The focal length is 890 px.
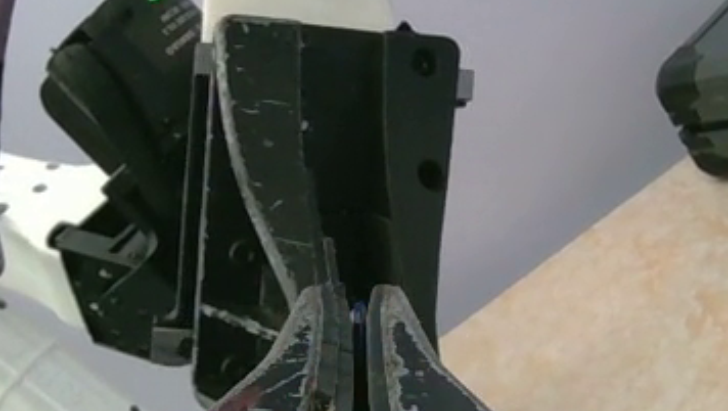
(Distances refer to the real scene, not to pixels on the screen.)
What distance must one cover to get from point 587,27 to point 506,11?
8.1 centimetres

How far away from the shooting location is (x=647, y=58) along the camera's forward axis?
832 millimetres

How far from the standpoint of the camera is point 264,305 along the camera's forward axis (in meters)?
0.223

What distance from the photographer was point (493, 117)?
823 millimetres

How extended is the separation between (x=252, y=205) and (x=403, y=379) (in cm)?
11.0

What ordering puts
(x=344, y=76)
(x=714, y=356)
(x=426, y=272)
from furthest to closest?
(x=714, y=356) > (x=344, y=76) > (x=426, y=272)

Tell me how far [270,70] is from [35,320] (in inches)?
14.33

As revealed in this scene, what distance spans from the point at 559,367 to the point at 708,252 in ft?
0.467

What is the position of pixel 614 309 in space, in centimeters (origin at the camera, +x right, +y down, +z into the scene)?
(19.3, 8.0, 67.7)

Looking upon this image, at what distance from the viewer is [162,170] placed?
1.058ft

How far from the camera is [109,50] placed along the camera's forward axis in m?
0.301

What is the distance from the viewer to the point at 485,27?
80.0cm

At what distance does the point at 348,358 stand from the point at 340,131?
0.124 meters

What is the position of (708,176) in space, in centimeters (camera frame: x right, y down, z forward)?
(29.5, -2.5, 74.8)

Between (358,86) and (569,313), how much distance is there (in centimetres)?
52.0

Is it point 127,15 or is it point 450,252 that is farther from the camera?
point 450,252

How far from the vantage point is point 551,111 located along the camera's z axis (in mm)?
830

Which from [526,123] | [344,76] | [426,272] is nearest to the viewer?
[426,272]

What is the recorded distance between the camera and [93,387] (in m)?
0.523

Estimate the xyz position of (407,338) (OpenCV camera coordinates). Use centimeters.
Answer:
(0.6, 1.7, 11.5)

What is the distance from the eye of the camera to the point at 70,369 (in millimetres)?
522

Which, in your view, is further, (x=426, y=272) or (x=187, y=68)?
(x=187, y=68)

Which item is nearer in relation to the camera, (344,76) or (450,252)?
(344,76)
